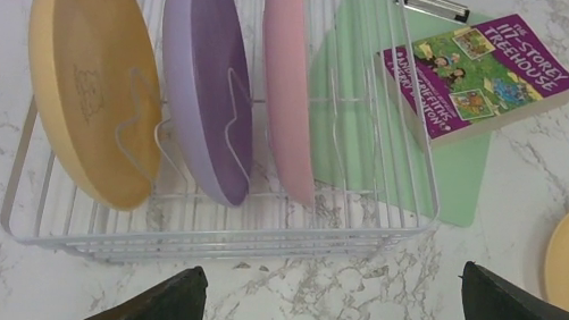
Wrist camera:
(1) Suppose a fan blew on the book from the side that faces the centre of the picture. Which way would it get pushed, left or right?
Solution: Right
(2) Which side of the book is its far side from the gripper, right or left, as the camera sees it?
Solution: Right
